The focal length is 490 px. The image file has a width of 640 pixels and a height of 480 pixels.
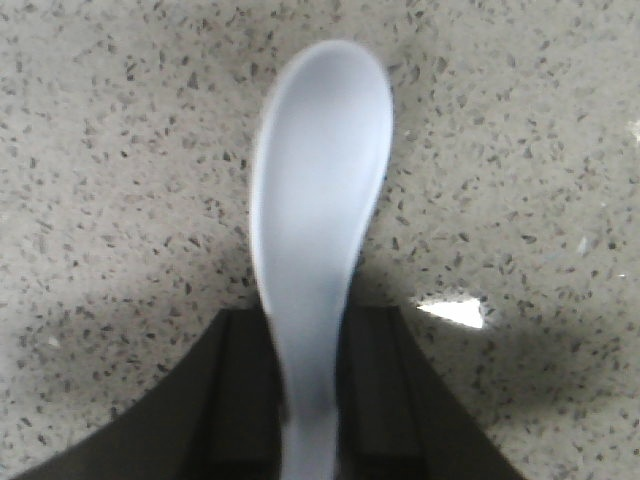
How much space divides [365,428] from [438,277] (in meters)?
0.07

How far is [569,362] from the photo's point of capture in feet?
0.43

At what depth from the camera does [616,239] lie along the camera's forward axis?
131 mm

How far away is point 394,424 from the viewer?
2.78 inches

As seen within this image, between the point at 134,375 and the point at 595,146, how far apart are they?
136 mm

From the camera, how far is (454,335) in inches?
5.21

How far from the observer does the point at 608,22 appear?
130mm

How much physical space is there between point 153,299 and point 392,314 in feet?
0.22

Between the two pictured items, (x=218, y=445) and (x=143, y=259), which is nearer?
(x=218, y=445)

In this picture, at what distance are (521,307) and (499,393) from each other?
0.02 m

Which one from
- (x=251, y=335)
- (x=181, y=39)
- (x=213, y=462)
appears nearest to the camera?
(x=213, y=462)

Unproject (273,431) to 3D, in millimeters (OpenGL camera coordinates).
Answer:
(-5, -31, -74)

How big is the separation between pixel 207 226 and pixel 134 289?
2.6 cm

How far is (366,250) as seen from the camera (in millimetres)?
133

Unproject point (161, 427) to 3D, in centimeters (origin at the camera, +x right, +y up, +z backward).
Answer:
(-2.0, -2.8, -6.7)

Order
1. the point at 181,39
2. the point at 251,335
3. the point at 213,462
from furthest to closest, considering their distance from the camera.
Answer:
the point at 181,39, the point at 251,335, the point at 213,462

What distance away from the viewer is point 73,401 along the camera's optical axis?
0.14 m

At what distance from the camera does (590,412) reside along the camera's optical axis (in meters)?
0.14

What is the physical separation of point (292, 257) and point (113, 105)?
0.216ft

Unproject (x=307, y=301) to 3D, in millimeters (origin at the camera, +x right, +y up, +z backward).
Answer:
(0, -18, -110)

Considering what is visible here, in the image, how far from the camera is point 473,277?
0.13m

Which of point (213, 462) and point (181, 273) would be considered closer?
point (213, 462)
